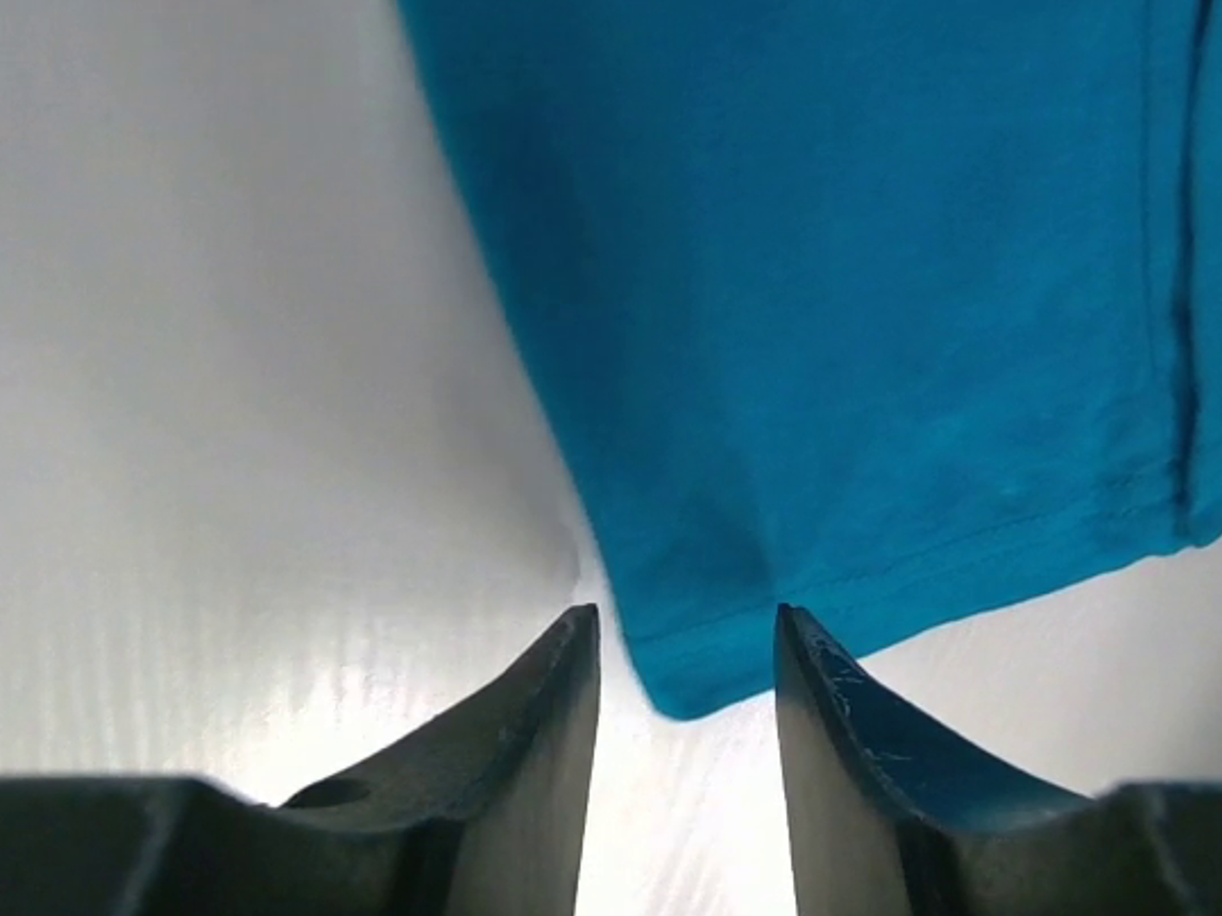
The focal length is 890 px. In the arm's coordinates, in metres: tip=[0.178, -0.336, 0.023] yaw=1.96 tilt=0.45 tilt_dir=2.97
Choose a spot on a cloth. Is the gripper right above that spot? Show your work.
Cloth: pixel (930, 300)
Going straight down, the gripper lands at: (665, 588)
Offset right in the image ≈ 0.046 m
Offset up in the image ≈ 0.050 m
Image right, in the arm's axes = (cos(yaw), sin(yaw)) = (cos(1.96), sin(1.96)) = (-0.379, 0.925)
Image up, in the arm's axes = (-sin(yaw), cos(yaw)) = (-0.925, -0.379)
Move = offset right · image right + offset up · image up = 0.046 · (-0.379, 0.925) + 0.050 · (-0.925, -0.379) = (-0.064, 0.024) m
Target = tip + move = (0.178, -0.336) + (-0.064, 0.024) = (0.114, -0.312) m
Distance to move = √((-0.064)² + 0.024²) = 0.068 m
Lined up (within 0.02 m)? 0.068 ≥ 0.02, so no
